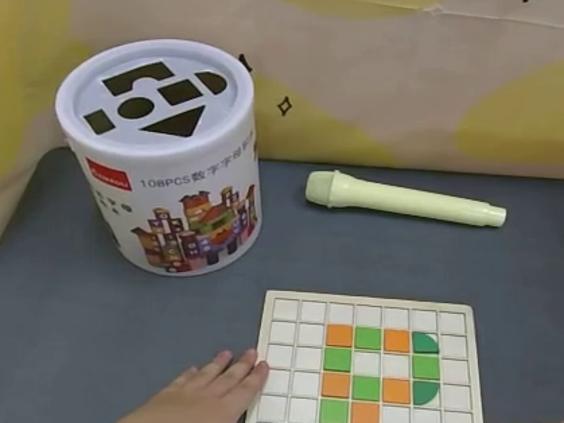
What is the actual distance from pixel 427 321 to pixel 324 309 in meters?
0.110

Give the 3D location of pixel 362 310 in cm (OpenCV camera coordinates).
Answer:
(8.7, 11.8, 68.3)

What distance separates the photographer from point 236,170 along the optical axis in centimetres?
61.8

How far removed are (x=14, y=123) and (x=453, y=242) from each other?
0.527 metres

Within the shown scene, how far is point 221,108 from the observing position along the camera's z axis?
0.587m

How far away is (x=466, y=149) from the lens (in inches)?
28.82

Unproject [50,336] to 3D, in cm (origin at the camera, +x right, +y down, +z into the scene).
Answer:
(-23.9, 14.3, 66.2)

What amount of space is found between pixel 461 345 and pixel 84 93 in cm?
46.5

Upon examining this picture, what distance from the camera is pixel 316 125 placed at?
2.439ft

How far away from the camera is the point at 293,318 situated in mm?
678

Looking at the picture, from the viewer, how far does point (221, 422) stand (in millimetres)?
550

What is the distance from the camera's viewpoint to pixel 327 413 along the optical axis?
1.994 ft

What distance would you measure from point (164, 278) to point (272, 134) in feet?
0.733

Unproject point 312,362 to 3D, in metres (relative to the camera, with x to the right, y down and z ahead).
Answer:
(0.031, 0.171, 0.645)

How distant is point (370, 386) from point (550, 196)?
0.363 meters

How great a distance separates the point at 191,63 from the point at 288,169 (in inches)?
8.58

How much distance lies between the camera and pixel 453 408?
60.8cm

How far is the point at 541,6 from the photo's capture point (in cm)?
58.0
